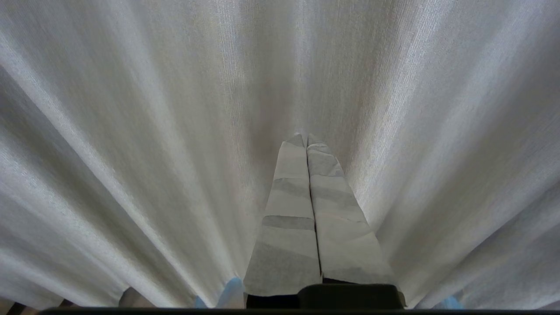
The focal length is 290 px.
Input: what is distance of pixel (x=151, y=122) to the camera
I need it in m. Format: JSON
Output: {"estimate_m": 0.394}
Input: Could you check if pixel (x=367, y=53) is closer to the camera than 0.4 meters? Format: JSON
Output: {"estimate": true}
